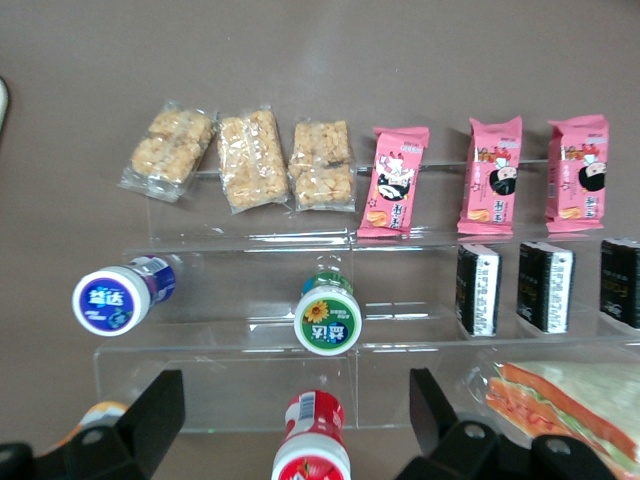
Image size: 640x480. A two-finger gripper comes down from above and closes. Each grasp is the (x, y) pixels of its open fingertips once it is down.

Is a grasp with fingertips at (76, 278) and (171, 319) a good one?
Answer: Yes

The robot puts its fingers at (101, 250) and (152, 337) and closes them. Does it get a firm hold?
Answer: Yes

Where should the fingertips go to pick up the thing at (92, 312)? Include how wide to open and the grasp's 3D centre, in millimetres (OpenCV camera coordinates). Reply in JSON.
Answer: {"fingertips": [[104, 256], [145, 333]], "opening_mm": 77, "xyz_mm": [-174, 48, 336]}

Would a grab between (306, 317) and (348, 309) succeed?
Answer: No

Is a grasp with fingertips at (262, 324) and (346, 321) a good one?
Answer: No

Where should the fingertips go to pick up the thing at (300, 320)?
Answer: [[284, 314], [370, 312]]

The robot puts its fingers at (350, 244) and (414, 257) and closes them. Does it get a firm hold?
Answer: No

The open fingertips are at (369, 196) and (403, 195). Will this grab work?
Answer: No

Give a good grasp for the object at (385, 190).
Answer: [[357, 183], [418, 194]]

